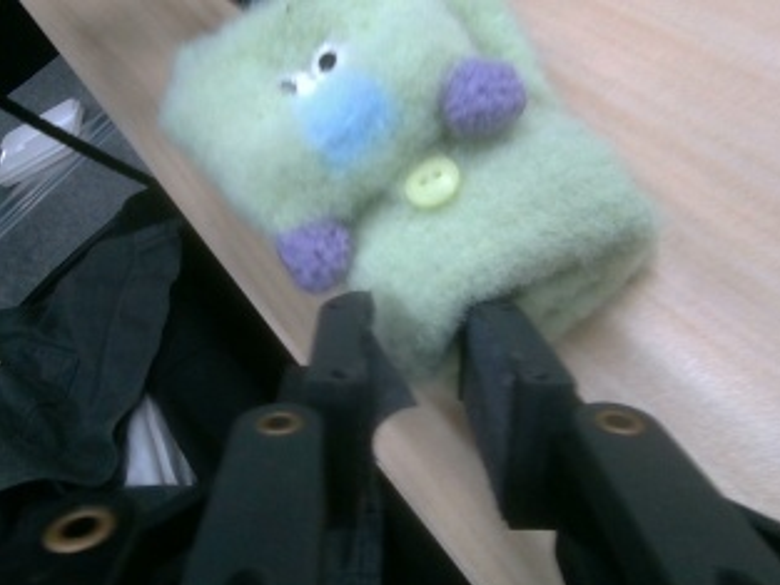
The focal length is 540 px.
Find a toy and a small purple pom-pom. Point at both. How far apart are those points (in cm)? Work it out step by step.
Toy: at (380, 130), depth: about 10.9 cm
Small purple pom-pom: at (484, 95), depth: about 10.4 cm
Gap in the image plane: about 2.1 cm
Depth gap = 10.9 - 10.4 = 0.5 cm
Total distance = sqrt(gap in the image plane^2 + depth gap^2) = sqrt(2.1^2 + 0.5^2) = 2.2 cm
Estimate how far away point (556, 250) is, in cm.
10.0
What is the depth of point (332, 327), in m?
0.086
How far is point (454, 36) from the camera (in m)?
0.105
